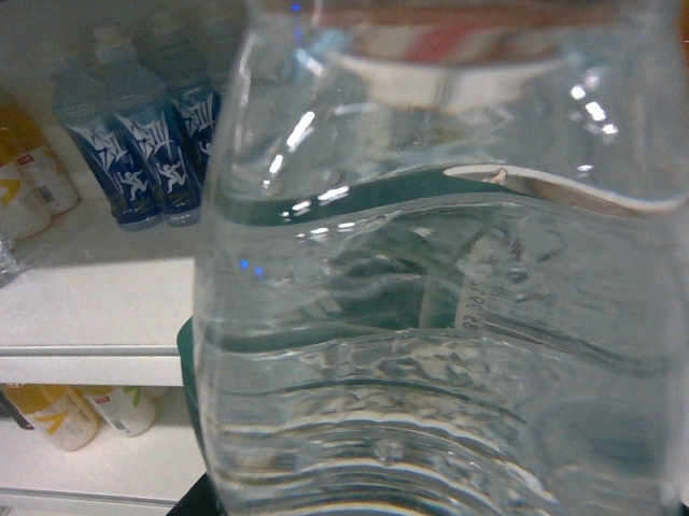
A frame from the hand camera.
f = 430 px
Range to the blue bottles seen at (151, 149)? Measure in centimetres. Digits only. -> 49.4
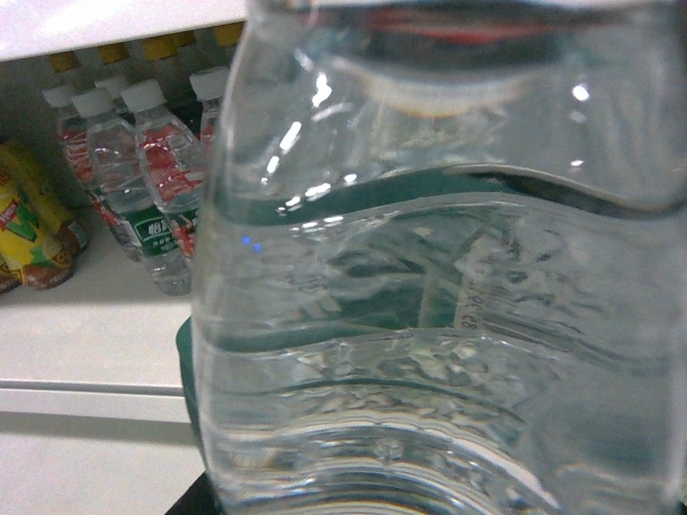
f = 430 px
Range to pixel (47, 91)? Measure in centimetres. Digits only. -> 46.5
